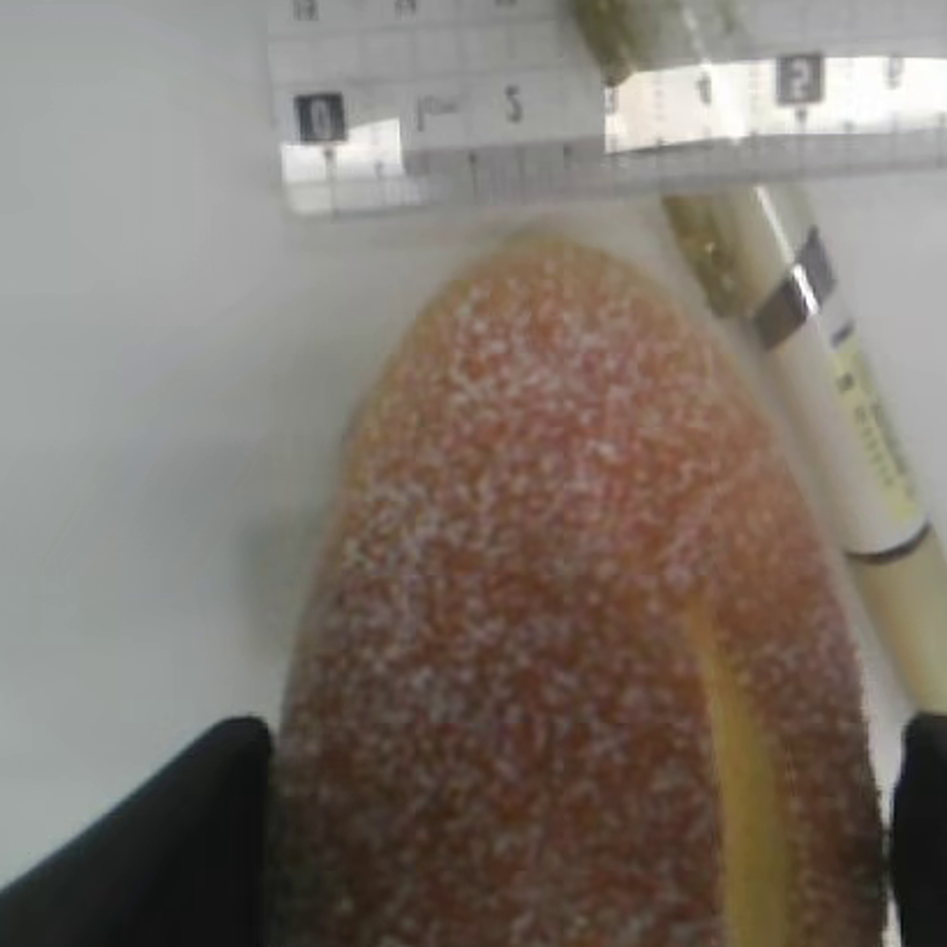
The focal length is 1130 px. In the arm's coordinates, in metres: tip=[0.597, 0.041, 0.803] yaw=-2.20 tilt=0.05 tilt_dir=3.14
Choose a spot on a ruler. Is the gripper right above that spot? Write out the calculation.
Ruler: at (749, 112)
Where the gripper would land: (587, 800)
Offset right in the image ~ 0.018 m
Offset up in the image ~ 0.067 m
Image right, in the arm's axes = (cos(yaw), sin(yaw)) = (cos(-2.20), sin(-2.20)) = (-0.589, -0.808)
Image up, in the arm's axes = (-sin(yaw), cos(yaw)) = (0.808, -0.589)
Move = offset right * image right + offset up * image up = 0.018 * (-0.589, -0.808) + 0.067 * (0.808, -0.589) = (0.044, -0.054) m
Goal = tip + move = (0.597, 0.041) + (0.044, -0.054) = (0.641, -0.013) m
Length of the move = sqrt(0.044**2 + (-0.054)**2) = 0.070 m
Lined up (within 0.02 m)? 0.070 >= 0.02, so no
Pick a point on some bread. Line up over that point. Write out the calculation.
Bread: at (576, 680)
Where the gripper would land: (587, 800)
Offset right in the image ~ -0.002 m
Offset up in the image ~ 0.027 m
Image right, in the arm's axes = (cos(yaw), sin(yaw)) = (cos(-2.20), sin(-2.20)) = (-0.589, -0.808)
Image up, in the arm's axes = (-sin(yaw), cos(yaw)) = (0.808, -0.589)
Move = offset right * image right + offset up * image up = -0.002 * (-0.589, -0.808) + 0.027 * (0.808, -0.589) = (0.023, -0.014) m
Goal = tip + move = (0.597, 0.041) + (0.023, -0.014) = (0.620, 0.027) m
Length of the move = sqrt(0.023**2 + (-0.014)**2) = 0.027 m
Lined up before the move (within 0.02 m)? 0.027 >= 0.02, so no
